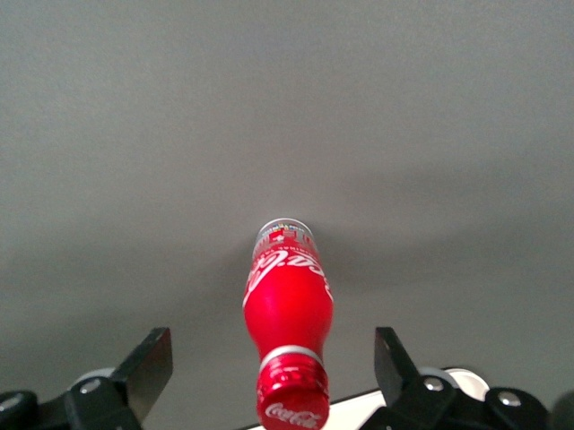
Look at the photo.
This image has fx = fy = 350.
From the camera's viewpoint, the farther of the bottle at 289,309 and pixel 398,20 is pixel 398,20.
Between pixel 276,298 and pixel 243,410, the one more in the foreground is pixel 276,298.
Relative to the camera, pixel 333,360 sits at a depth of 0.33 m.
Looking through the camera, pixel 477,146 is about 0.29 m away.
